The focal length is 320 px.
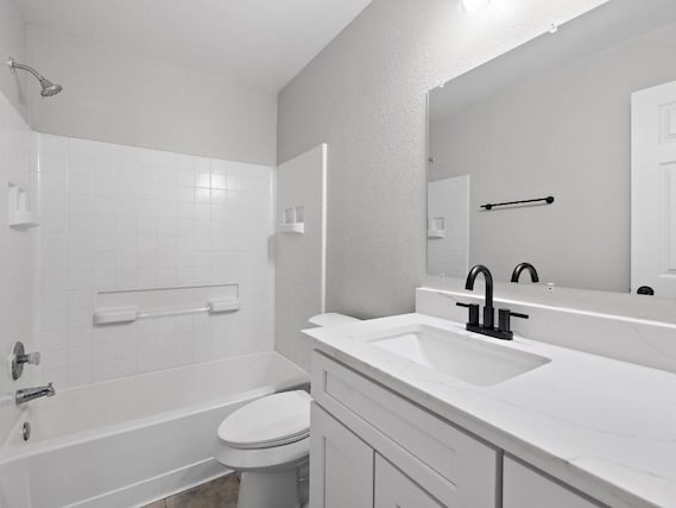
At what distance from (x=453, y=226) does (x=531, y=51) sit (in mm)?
597

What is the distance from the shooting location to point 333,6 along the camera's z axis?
166cm

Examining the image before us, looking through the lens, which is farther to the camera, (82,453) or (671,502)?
(82,453)

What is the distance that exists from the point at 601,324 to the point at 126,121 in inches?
102

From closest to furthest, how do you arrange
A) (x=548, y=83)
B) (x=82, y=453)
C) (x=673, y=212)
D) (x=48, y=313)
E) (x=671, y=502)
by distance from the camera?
1. (x=671, y=502)
2. (x=673, y=212)
3. (x=548, y=83)
4. (x=82, y=453)
5. (x=48, y=313)

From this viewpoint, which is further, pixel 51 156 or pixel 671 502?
pixel 51 156

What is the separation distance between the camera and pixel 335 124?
1.90 m

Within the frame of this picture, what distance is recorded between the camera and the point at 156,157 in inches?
84.8

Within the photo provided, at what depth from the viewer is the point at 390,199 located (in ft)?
5.01

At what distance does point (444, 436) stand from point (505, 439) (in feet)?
0.43

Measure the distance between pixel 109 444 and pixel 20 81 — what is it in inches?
74.3

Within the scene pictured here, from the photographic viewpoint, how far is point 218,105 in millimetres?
2361

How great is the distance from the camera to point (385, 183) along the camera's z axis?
5.10 feet

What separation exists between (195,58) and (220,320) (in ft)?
5.91

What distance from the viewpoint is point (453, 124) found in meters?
1.24

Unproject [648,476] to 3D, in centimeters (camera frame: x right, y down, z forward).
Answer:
(35, 25, 37)

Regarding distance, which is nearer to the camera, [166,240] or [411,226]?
[411,226]

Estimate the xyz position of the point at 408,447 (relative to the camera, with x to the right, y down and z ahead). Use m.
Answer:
(0.14, 0.40, 0.67)

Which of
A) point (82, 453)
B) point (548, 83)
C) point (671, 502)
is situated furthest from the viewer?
point (82, 453)

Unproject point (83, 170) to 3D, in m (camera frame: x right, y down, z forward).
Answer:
(-1.55, -0.50, 1.94)

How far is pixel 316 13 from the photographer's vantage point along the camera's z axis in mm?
1706

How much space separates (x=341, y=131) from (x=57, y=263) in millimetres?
1826

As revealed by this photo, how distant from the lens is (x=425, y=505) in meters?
0.63
